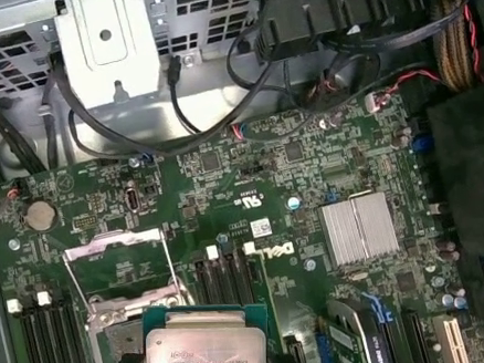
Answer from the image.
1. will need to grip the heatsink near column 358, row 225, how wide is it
4.5 cm.
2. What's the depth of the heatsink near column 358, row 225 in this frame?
29.5 cm.
